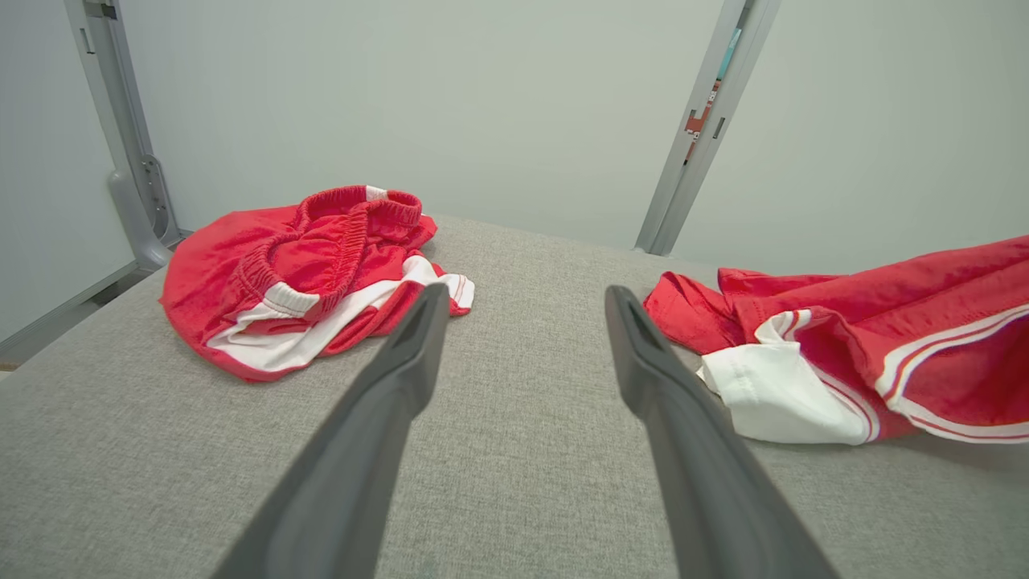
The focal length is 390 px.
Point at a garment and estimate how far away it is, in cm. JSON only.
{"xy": [334, 298], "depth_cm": 22.6}
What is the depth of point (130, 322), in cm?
24.9
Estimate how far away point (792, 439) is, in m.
0.228
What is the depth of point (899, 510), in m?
0.210
